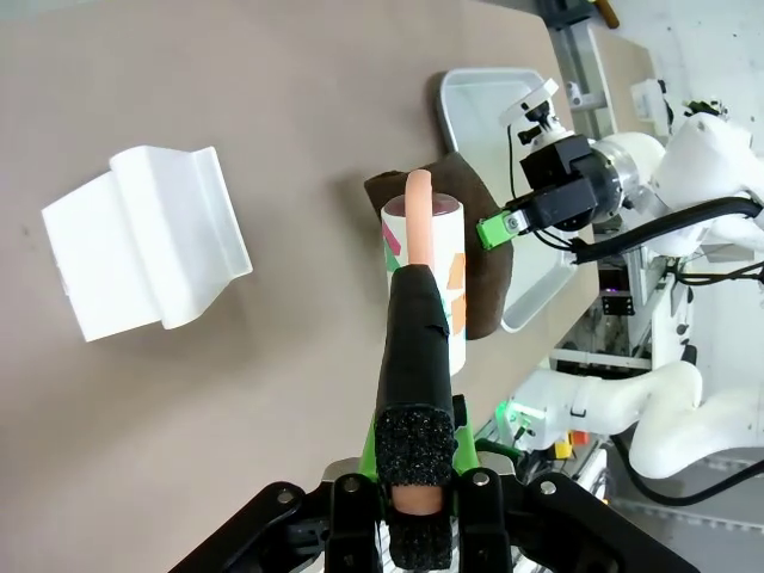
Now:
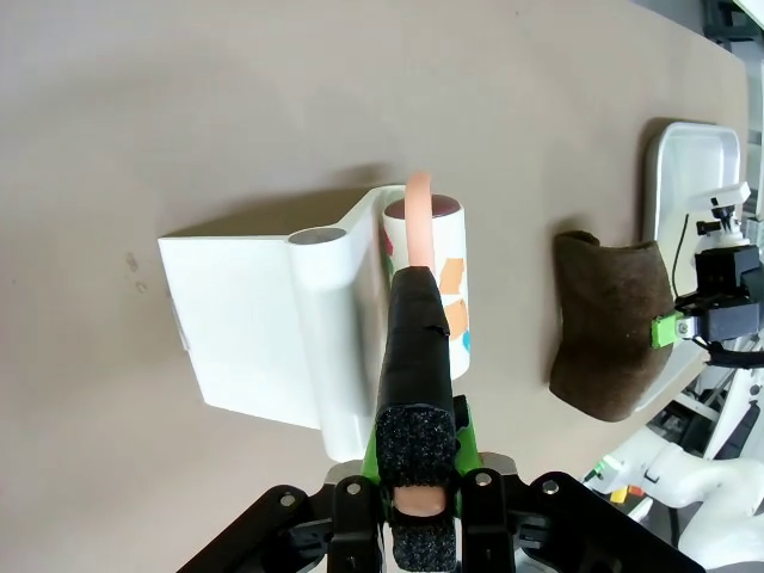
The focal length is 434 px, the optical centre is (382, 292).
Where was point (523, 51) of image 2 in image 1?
[291, 44]
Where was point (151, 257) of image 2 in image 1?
[37, 224]
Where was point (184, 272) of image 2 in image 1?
[58, 227]
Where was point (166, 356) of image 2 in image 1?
[53, 302]
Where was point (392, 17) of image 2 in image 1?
[183, 40]
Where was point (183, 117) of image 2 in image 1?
[52, 127]
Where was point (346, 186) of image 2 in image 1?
hidden
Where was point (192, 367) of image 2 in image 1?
[73, 309]
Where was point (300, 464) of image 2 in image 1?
[178, 401]
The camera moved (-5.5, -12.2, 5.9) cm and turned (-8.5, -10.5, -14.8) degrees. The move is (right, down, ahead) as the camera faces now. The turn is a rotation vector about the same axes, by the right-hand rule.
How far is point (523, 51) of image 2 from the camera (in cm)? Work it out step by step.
Match in image 1: (291, 44)
Lens distortion: too large to triangulate
Depth by eye ≈ 26.8 cm
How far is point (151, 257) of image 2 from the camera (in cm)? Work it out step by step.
Match in image 1: (37, 224)
Lens distortion: too large to triangulate
Depth by eye ≈ 20.2 cm
